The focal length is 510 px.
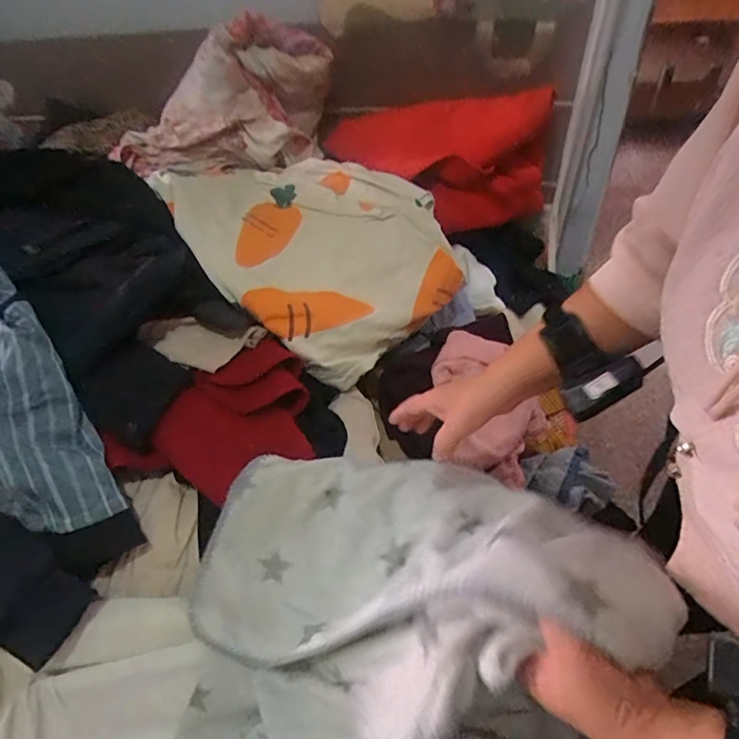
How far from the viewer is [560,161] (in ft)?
3.458

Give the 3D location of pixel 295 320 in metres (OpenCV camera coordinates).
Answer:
(-0.107, -0.071, 0.731)

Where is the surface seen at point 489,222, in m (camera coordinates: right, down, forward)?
(0.256, -0.315, 1.084)

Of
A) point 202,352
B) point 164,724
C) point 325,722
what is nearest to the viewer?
point 325,722

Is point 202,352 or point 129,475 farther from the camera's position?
point 202,352

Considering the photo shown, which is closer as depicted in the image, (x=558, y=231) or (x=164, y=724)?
(x=164, y=724)

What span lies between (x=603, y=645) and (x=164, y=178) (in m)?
0.898

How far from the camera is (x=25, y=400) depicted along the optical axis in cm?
57.3

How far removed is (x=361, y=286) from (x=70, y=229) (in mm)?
421

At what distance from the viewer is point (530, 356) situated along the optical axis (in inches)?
18.99

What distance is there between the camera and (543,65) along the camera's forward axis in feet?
3.118

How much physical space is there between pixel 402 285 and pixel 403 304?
1.34 inches

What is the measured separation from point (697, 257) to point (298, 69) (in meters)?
0.926

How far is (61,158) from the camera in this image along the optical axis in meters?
0.843

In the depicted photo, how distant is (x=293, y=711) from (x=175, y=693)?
137 mm

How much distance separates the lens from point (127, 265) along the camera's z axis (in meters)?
0.706

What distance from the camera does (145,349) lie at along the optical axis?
679mm

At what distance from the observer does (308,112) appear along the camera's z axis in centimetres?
102.5

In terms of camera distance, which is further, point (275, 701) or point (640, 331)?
point (275, 701)

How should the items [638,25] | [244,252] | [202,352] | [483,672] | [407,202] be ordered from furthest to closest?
[638,25]
[407,202]
[244,252]
[202,352]
[483,672]

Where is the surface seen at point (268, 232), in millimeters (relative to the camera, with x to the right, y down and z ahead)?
(-168, -228, 840)

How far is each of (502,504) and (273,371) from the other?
343mm

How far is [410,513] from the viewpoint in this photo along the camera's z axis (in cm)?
55.9
